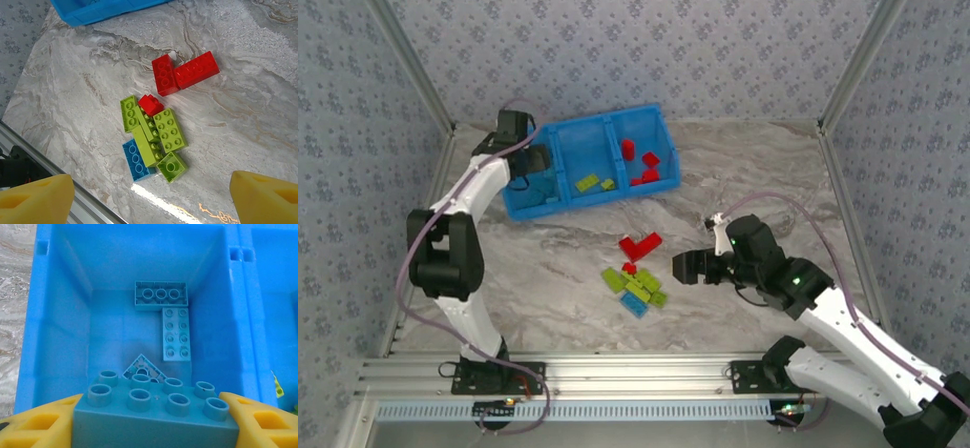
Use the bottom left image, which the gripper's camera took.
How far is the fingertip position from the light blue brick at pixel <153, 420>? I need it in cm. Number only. 3.0
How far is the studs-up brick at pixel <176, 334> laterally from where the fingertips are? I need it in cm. 2.7 right
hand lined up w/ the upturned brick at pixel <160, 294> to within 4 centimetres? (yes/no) yes
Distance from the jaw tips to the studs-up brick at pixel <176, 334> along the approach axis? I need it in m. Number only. 0.125
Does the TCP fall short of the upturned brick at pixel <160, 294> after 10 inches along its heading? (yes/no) no
